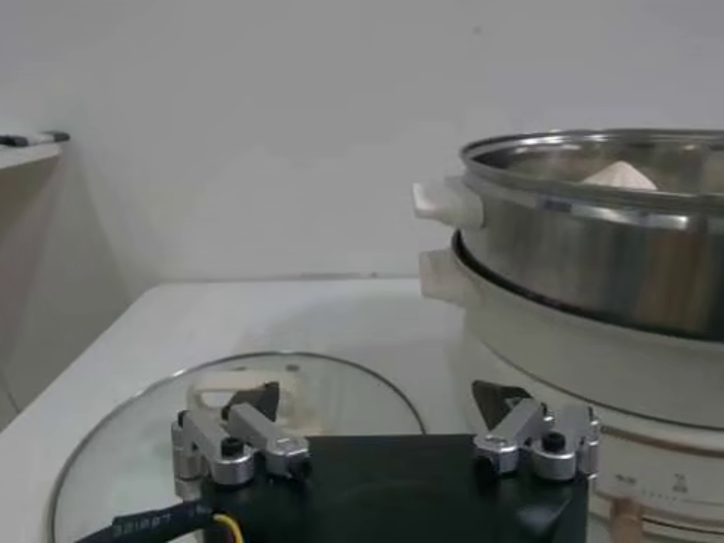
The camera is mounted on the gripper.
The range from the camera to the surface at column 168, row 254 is 28 in.
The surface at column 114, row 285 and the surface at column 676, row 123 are 32 in apart.
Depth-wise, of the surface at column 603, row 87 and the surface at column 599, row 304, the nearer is the surface at column 599, row 304.
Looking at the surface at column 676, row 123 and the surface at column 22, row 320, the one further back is the surface at column 22, row 320.
